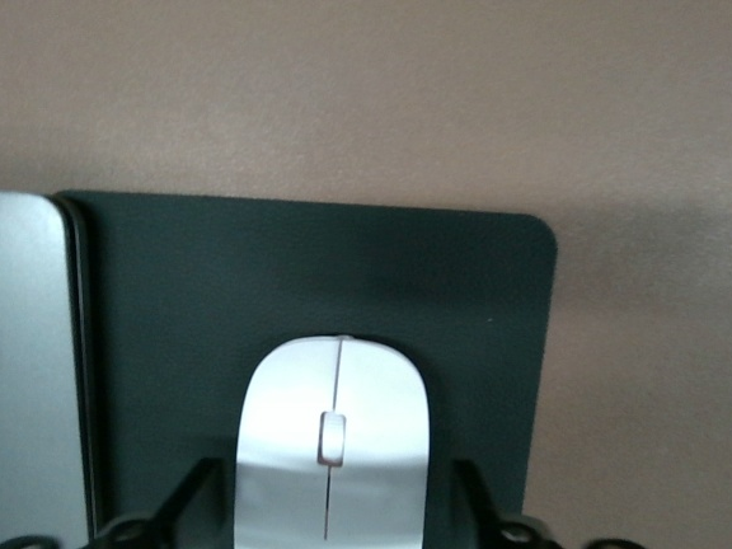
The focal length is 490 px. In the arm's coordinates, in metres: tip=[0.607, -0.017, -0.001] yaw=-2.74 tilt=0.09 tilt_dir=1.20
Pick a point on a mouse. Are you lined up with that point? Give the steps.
Mouse: pixel (333, 463)
Going straight down, the gripper lands at: (336, 496)
Offset right in the picture ≈ 0.001 m
Offset up in the picture ≈ 0.018 m
Picture right, in the arm's axes = (cos(yaw), sin(yaw)) = (cos(-2.74), sin(-2.74)) = (-0.920, -0.391)
Picture up, in the arm's axes = (-sin(yaw), cos(yaw)) = (0.391, -0.920)
Move = offset right · picture right + offset up · picture up = 0.001 · (-0.920, -0.391) + 0.018 · (0.391, -0.920) = (0.006, -0.017) m
Target = tip + move = (0.607, -0.017) + (0.006, -0.017) = (0.613, -0.034) m
Distance to move = √(0.006² + (-0.017)²) = 0.018 m
Lined up (within 0.02 m)? 0.018 < 0.02, so yes
